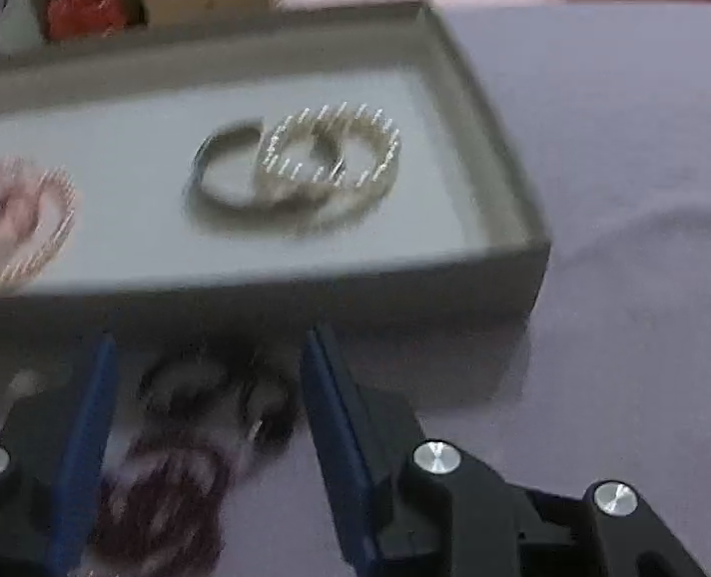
Ranking the spot at (526, 218) and the spot at (539, 22) by depth, the farther comes out as the spot at (539, 22).
The camera is separated from the spot at (325, 223) by 0.24 m.
How much farther the spot at (219, 124) is than the spot at (154, 499) from the camera: 0.13 m.
Between the spot at (144, 462) and the spot at (484, 345), the object deeper in the scene is the spot at (484, 345).
